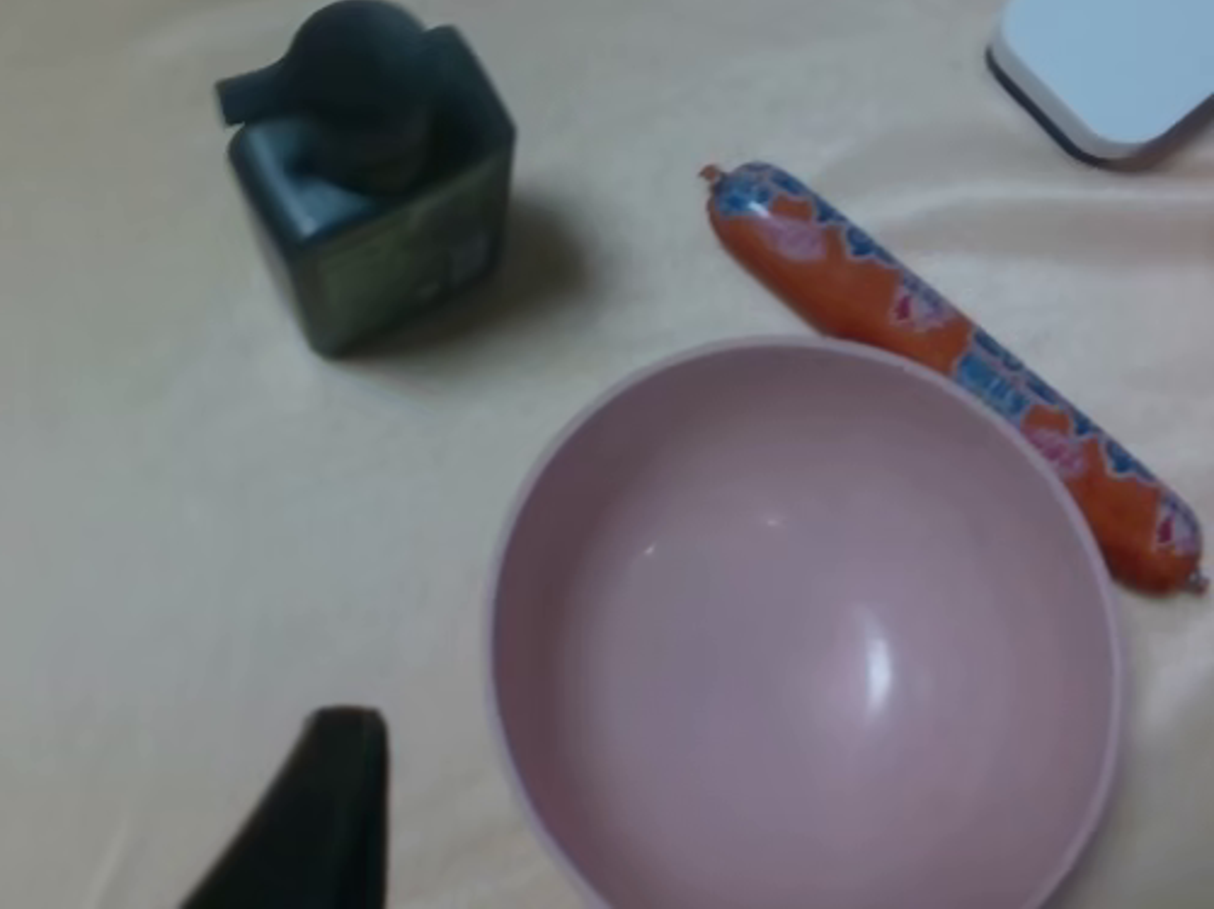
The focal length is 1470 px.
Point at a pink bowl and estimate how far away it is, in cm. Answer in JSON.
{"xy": [808, 653], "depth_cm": 38.5}
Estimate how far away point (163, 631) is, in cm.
39.5
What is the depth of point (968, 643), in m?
0.370
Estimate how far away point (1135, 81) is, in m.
0.417
